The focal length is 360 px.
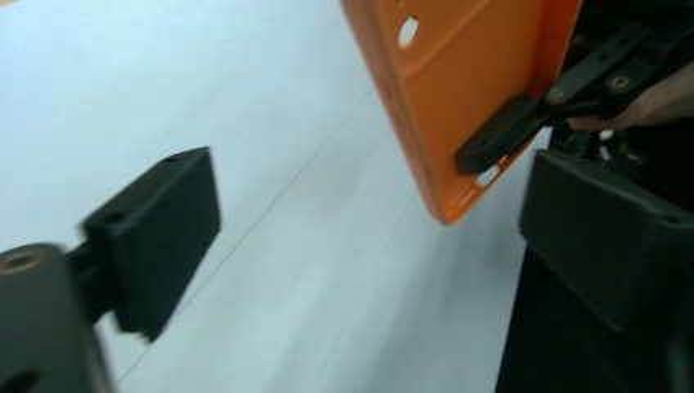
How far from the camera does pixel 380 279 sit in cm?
26.3

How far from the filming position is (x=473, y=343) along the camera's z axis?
0.256m

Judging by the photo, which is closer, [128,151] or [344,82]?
[128,151]

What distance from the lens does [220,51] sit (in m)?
0.351

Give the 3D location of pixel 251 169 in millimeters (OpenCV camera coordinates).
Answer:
(-77, -22, 285)

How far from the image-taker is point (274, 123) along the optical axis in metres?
0.318

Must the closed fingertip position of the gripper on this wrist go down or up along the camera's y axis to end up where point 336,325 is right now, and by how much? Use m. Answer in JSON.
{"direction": "down", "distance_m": 0.090}

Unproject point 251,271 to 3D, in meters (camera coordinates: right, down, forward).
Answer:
(-0.065, 0.050, 0.241)

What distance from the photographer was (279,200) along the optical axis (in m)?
0.277

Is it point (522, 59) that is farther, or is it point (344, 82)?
point (344, 82)

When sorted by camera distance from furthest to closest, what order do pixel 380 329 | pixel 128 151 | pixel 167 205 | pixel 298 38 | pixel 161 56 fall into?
pixel 298 38 → pixel 161 56 → pixel 128 151 → pixel 380 329 → pixel 167 205

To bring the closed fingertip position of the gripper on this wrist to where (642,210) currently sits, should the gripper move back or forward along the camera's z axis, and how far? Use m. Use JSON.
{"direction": "back", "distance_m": 0.044}

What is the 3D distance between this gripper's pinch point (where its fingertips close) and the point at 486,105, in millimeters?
71

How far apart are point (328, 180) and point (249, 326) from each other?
130 millimetres

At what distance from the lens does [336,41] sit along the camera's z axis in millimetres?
411

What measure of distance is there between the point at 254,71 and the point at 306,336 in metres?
0.254

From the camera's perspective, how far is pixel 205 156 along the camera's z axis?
3.43 inches

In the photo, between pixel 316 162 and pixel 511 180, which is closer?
pixel 316 162

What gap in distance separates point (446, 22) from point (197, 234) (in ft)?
0.280

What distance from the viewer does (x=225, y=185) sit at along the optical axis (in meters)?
0.271

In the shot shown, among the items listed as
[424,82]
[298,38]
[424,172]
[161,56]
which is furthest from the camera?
[298,38]

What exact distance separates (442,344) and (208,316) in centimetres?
15.8

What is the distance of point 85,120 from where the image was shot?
0.270 metres

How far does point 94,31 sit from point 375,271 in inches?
12.98

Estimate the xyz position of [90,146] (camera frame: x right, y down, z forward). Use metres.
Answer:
(-0.188, -0.037, 0.259)

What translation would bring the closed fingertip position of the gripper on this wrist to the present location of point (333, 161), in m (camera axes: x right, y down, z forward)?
(-0.017, -0.027, 0.205)

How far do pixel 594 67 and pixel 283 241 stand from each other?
20.6 cm
